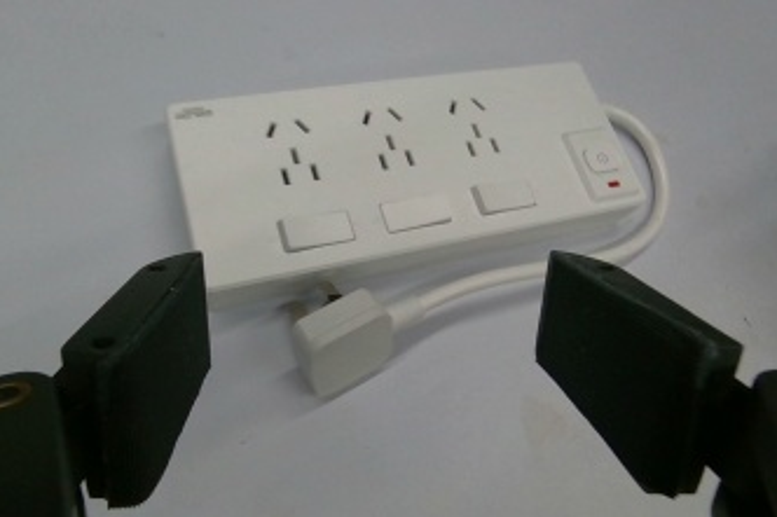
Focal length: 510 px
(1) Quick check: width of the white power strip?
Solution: 87 millimeters
